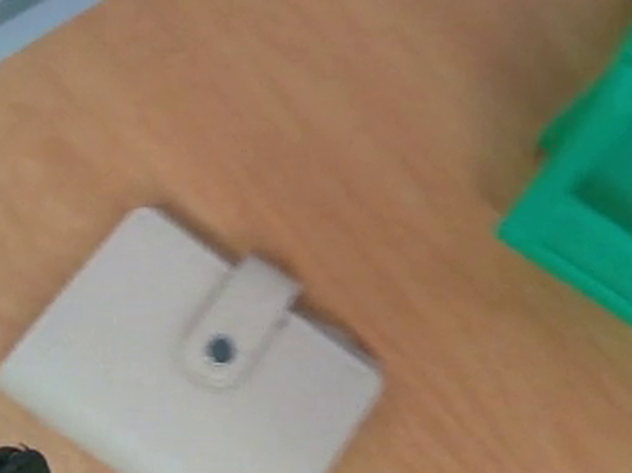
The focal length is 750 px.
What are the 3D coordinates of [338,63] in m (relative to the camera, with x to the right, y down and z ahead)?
(0.010, -0.069, 0.298)

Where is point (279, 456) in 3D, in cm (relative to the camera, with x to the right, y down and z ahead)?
(-1.1, 7.3, 24.9)

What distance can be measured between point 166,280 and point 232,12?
112 mm

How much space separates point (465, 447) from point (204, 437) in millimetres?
96

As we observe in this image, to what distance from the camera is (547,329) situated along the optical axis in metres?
0.284

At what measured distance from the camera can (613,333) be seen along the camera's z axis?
28.6 centimetres

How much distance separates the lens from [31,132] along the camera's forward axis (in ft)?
0.913

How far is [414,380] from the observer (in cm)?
27.4

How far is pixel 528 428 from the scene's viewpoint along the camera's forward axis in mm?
275

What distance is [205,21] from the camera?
0.969 feet

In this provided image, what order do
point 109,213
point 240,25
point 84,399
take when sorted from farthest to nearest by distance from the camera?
point 240,25 > point 109,213 > point 84,399

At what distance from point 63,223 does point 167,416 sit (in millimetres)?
80

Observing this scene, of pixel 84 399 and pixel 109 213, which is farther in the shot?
pixel 109 213

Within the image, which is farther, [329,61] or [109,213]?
[329,61]

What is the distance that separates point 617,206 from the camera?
29.2 cm

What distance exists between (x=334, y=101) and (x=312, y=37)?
0.094ft

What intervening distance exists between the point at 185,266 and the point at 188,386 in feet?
0.131

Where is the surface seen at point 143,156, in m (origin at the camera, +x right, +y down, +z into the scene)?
(-0.063, -0.029, 0.281)

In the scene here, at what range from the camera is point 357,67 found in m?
0.298

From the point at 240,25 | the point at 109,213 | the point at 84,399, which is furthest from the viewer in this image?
the point at 240,25

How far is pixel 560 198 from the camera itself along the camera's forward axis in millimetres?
243

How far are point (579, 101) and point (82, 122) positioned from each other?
0.188m

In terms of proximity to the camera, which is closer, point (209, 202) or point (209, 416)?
point (209, 416)
